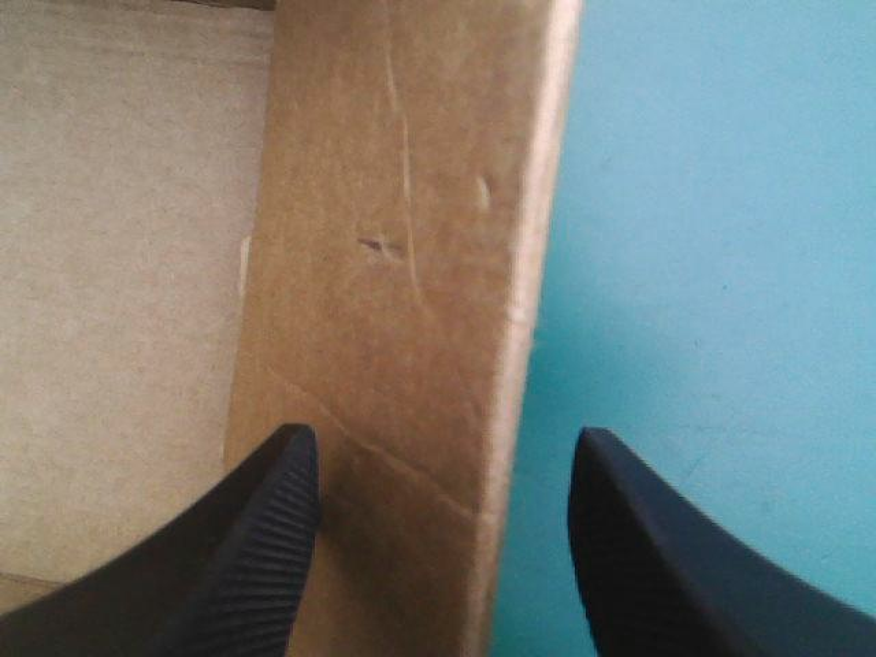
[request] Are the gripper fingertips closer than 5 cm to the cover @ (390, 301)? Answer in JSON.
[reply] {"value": true}
